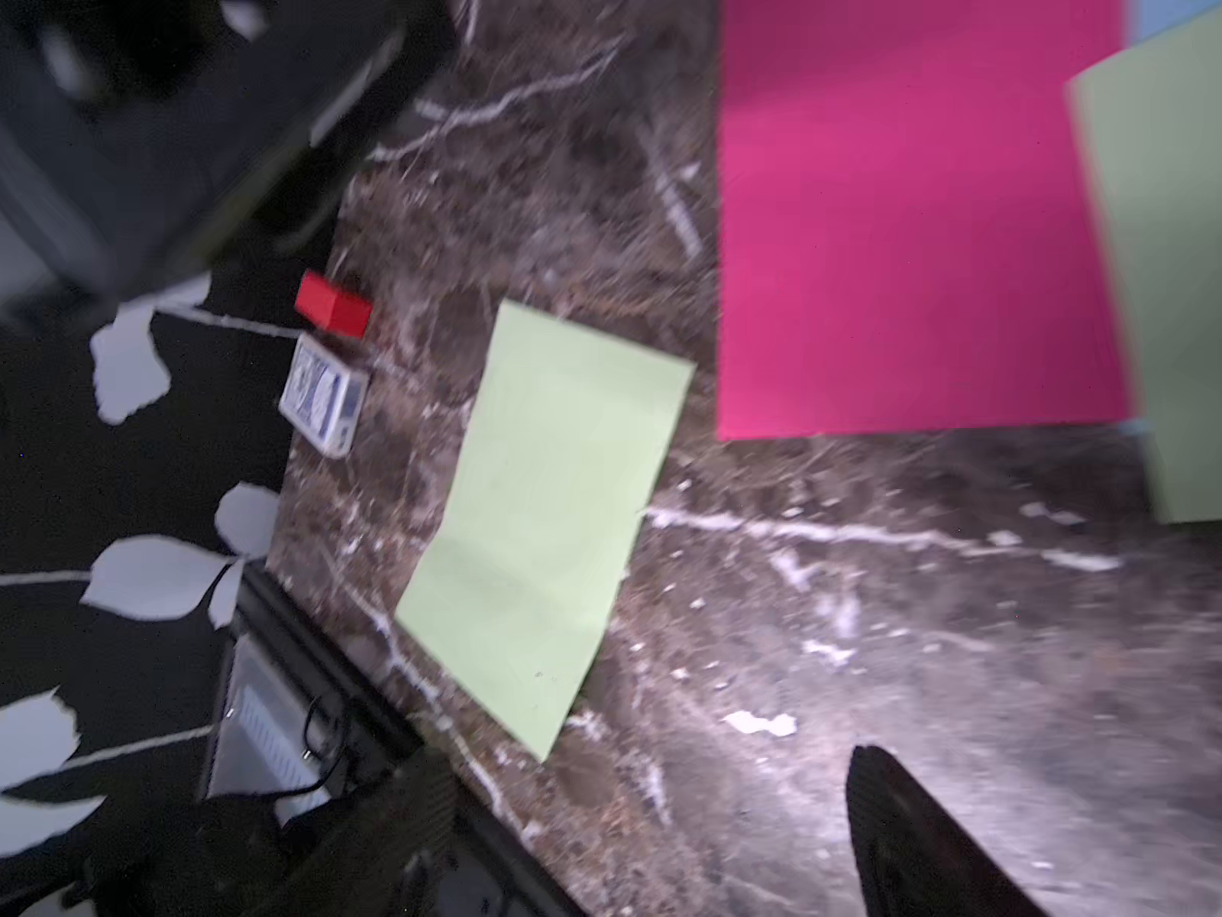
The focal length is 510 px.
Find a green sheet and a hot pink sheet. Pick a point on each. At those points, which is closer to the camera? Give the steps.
Green sheet: at (513, 587), depth ≈ 30.7 cm
Hot pink sheet: at (916, 307), depth ≈ 20.3 cm
Depths: 20.3 < 30.7
Closer: hot pink sheet
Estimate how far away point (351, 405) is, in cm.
40.2
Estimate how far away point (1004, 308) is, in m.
0.187
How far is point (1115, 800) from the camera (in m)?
0.165
